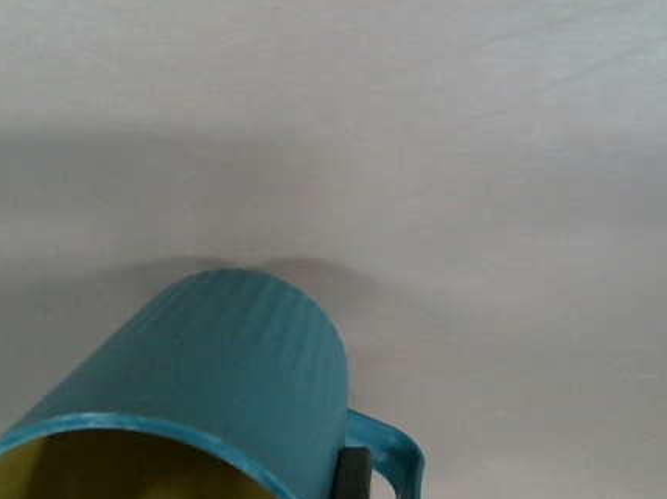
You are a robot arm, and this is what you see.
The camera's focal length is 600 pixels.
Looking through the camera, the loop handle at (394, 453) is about 0.191 m away.
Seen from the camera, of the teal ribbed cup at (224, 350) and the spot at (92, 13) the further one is the spot at (92, 13).
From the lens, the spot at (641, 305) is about 0.232 m away.
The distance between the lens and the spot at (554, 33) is 0.208 m.
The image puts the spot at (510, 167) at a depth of 0.220 m.
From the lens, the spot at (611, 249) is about 0.227 m away.
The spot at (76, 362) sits 0.238 m from the camera.
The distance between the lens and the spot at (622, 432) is 0.247 m.
